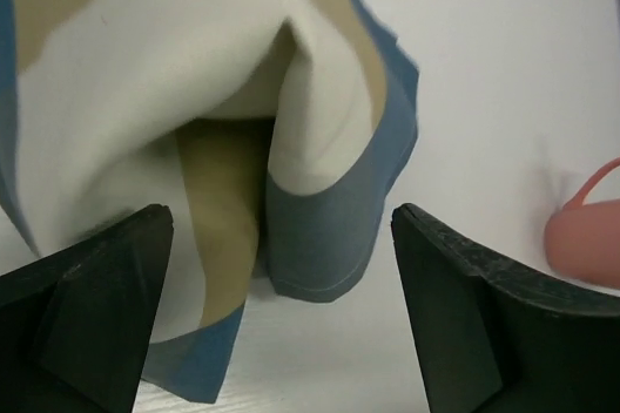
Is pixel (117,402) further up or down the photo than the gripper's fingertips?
Pixel (117,402) is further down in the photo.
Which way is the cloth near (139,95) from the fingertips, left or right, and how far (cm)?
Estimate: 3.7 centimeters to the left.
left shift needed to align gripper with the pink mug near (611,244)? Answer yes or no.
no
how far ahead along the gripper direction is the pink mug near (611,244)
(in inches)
Close to 4.1 inches.
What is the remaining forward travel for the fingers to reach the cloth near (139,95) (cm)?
About 0.9 centimeters, forward only.
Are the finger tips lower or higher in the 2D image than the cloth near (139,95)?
The finger tips are lower in the 2D image.
